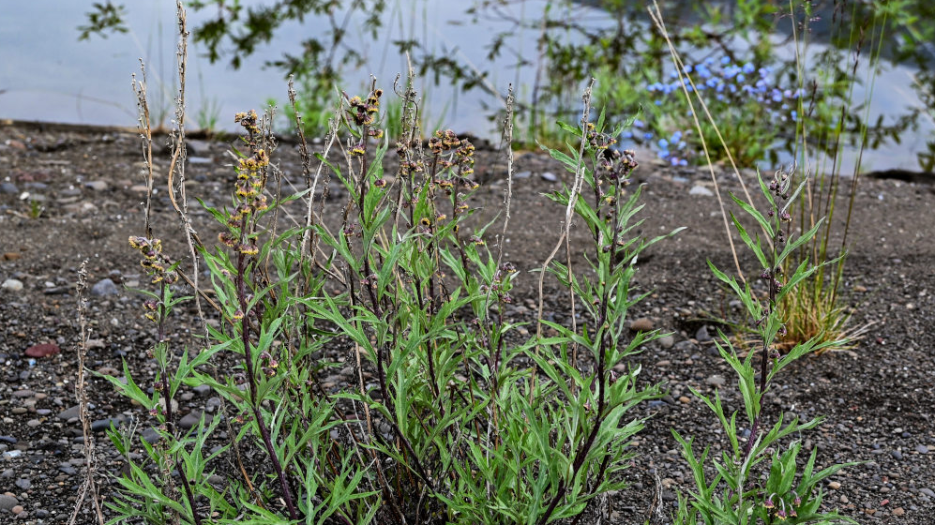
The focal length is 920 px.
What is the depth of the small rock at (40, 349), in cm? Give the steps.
Edge pixels: (24, 352), (60, 348)
Physical size ≈ 11.9 cm
Apparent size = √((60 − 24)² + (352 − 348)²) = 36 px
Depth = focal length × physical size / apparent size = 920 × 11.9 / 36 = 304.1 cm
